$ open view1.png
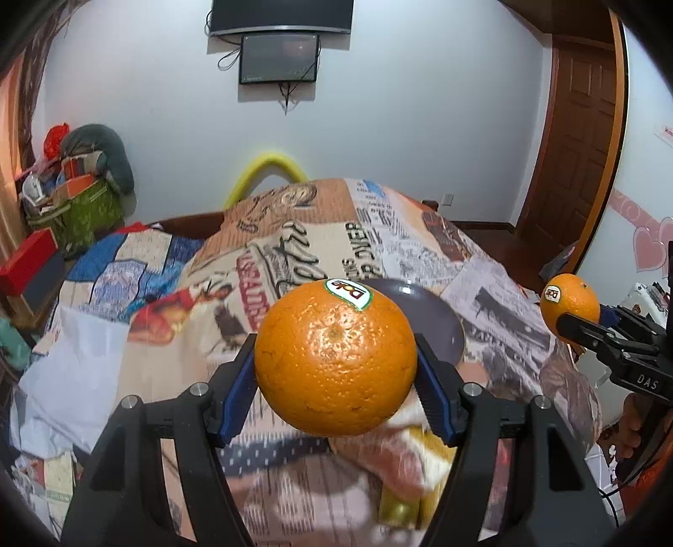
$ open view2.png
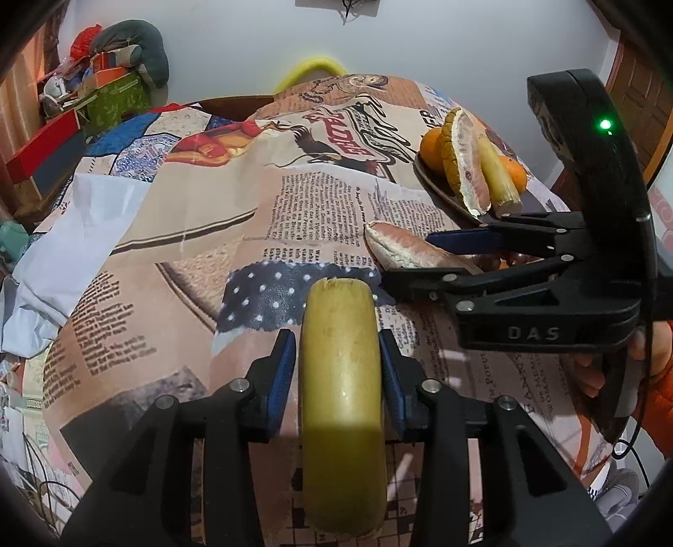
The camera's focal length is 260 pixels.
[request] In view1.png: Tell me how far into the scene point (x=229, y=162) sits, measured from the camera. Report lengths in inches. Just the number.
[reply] 50.0
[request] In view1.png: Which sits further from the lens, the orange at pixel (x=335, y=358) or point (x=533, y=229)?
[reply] point (x=533, y=229)
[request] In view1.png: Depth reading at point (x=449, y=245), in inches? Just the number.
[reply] 22.0
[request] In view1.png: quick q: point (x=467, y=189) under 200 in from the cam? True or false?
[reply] True.
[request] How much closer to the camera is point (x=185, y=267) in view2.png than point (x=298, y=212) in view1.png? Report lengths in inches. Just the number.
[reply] 15.8
